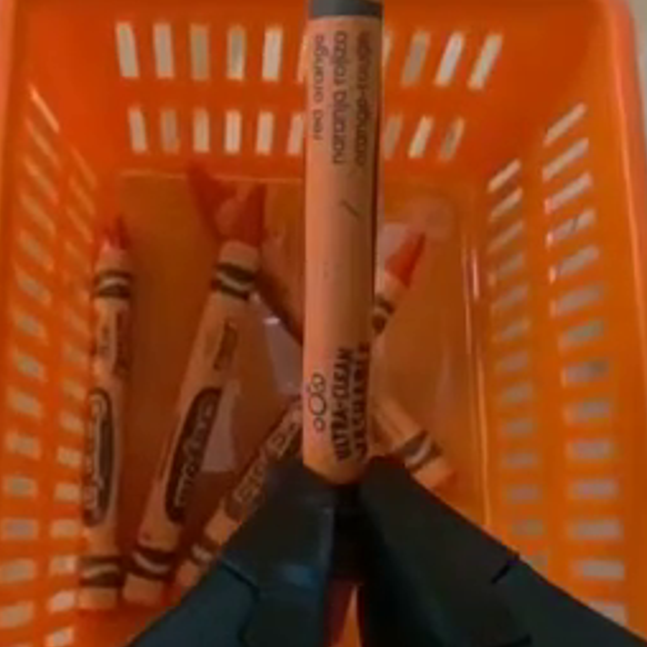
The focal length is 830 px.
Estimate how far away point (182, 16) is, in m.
0.150
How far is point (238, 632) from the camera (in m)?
0.062
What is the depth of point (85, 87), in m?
0.162
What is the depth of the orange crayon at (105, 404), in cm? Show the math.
Real span ≈ 8.1 cm
Endpoints: (100, 610), (111, 228)
Span in pixels = sqrt((111 - 100)^2 + (610 - 228)^2) = 382 px
Distance from the camera = focal length * real span / span in pixels = 830 * 8.1 / 382 = 17.6 cm
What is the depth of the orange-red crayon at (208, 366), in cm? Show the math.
Real span ≈ 9.5 cm
Endpoints: (140, 602), (262, 186)
Span in pixels = sqrt((262 - 140)^2 + (602 - 186)^2) = 434 px
Distance from the camera = focal length * real span / span in pixels = 830 * 9.5 / 434 = 18.2 cm
